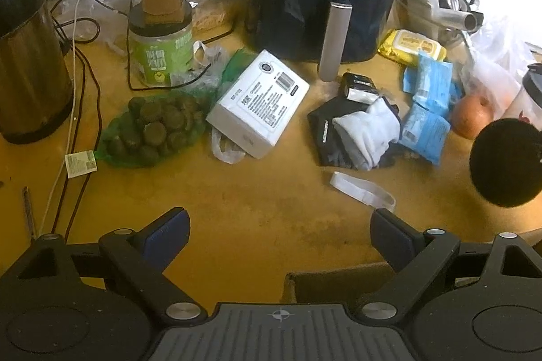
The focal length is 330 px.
Q1. An arrow drawn on the photo from the apple at (472, 114) to the kettle at (2, 48) points which way horizontally, left or right?
A1. left

Q2. If a banner gradually covered the image from the top down, which of the kettle at (2, 48) or the apple at (472, 114) would be hidden first?
A2. the kettle

Q3. If y grows downward from the top of the photo, does the kettle at (2, 48) have a smaller y than the apple at (472, 114)?
A3. yes

